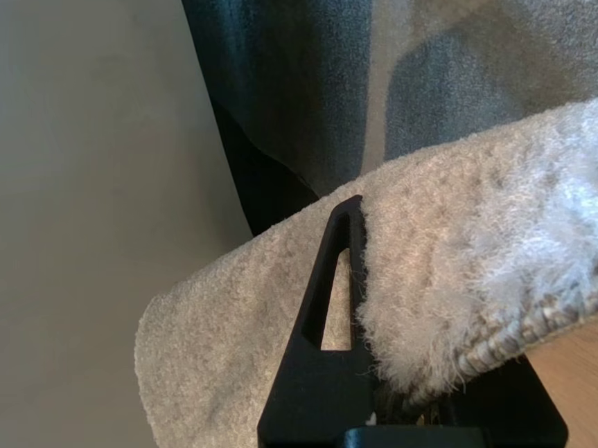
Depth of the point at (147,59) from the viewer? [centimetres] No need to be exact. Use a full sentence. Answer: The depth of the point at (147,59) is 22 centimetres.
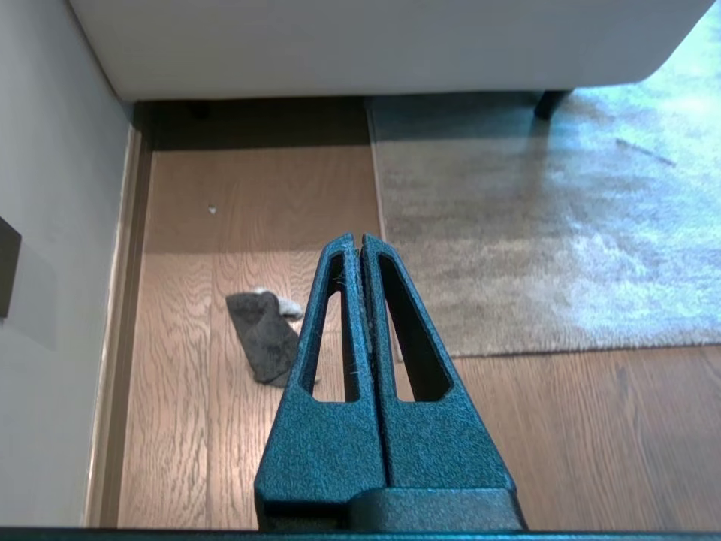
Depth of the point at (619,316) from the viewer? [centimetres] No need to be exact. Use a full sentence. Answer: The depth of the point at (619,316) is 81 centimetres.
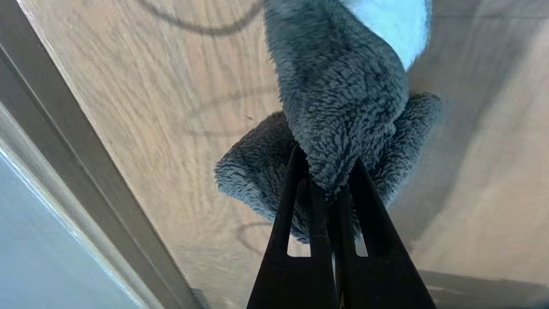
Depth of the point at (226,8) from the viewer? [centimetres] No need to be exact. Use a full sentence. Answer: The depth of the point at (226,8) is 23 centimetres.
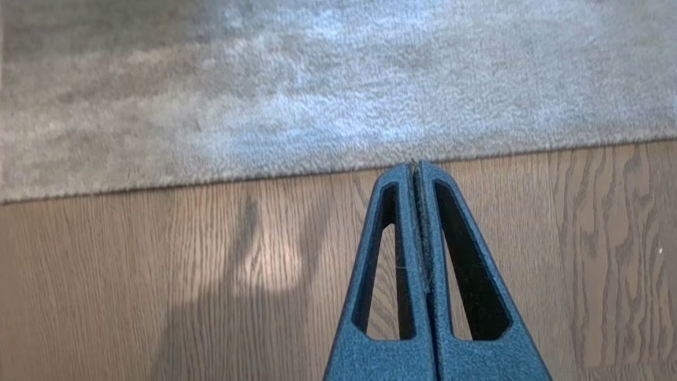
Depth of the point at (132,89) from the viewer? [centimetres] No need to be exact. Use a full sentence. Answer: The depth of the point at (132,89) is 70 centimetres.
